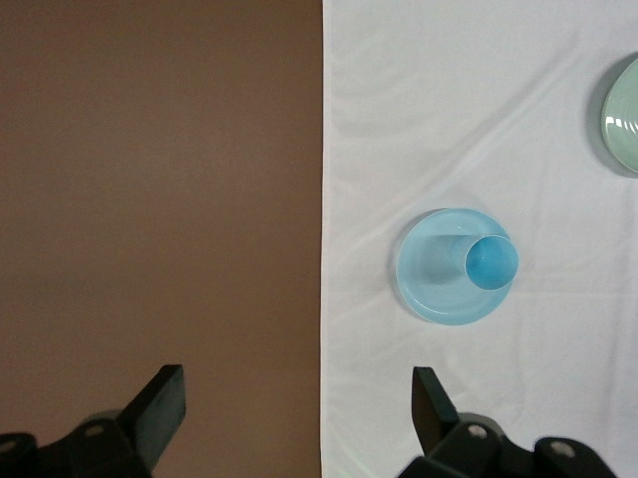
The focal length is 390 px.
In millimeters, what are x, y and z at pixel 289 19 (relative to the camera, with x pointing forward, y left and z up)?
(552, 47, 323)

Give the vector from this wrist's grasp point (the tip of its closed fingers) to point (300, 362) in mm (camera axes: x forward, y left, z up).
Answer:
(467, 25, -134)

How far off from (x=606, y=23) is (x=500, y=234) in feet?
1.096

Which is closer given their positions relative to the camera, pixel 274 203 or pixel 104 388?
pixel 274 203

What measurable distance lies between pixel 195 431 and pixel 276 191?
42.9cm

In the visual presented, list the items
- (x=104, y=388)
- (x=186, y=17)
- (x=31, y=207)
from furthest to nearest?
(x=104, y=388)
(x=31, y=207)
(x=186, y=17)

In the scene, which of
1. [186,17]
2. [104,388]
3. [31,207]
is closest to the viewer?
[186,17]

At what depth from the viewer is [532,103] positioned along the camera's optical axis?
0.570 metres

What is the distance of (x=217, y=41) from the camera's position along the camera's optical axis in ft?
1.826

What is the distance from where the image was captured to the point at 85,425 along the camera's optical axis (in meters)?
0.105

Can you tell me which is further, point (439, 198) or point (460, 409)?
point (460, 409)

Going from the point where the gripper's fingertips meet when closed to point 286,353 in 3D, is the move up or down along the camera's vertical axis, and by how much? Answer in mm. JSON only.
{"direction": "down", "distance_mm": 117}

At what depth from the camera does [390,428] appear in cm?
65.0

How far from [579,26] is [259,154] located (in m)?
0.501

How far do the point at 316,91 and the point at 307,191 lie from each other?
0.485 feet

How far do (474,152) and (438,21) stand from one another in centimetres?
19.6

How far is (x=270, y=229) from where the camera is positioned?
0.598 metres

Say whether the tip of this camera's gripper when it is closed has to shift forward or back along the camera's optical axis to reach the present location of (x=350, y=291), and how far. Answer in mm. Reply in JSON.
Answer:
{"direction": "forward", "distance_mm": 448}

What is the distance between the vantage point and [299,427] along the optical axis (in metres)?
0.650

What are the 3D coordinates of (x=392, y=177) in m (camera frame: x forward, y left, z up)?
(0.586, -0.106, 0.100)

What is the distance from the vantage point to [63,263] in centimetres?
60.6

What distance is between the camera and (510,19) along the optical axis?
553 millimetres

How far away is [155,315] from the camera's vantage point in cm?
61.9

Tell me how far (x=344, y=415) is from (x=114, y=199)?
0.509 m

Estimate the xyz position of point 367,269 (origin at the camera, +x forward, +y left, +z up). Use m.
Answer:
(0.607, -0.071, -0.041)

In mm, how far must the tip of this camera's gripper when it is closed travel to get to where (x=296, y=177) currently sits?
453

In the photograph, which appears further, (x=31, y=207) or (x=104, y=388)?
(x=104, y=388)
